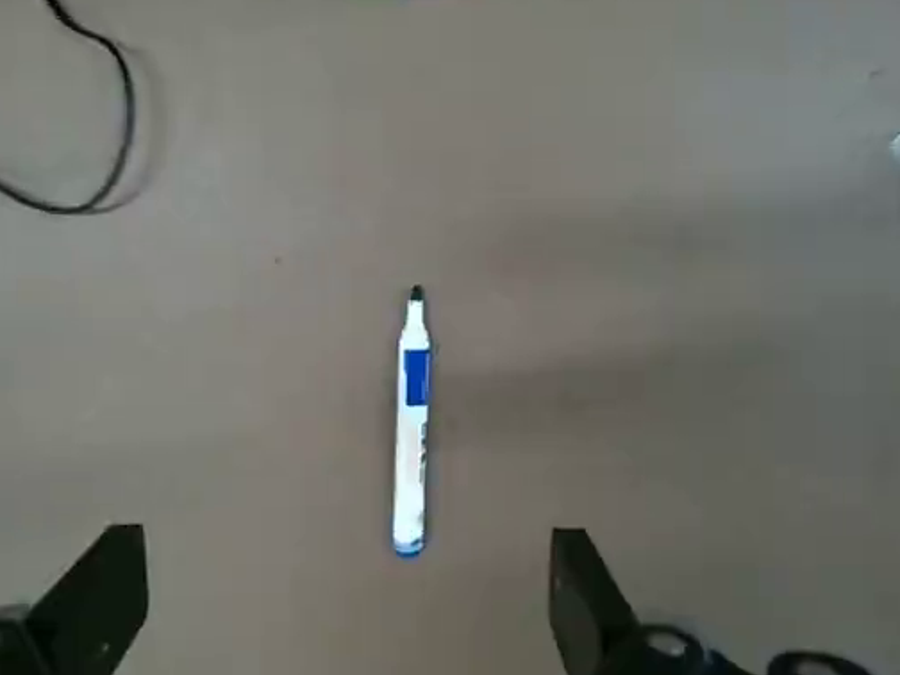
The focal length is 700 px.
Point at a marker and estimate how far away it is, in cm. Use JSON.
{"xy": [415, 352], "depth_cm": 34.1}
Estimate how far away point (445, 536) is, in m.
0.36
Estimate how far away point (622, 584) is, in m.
0.36
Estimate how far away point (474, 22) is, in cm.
32.9
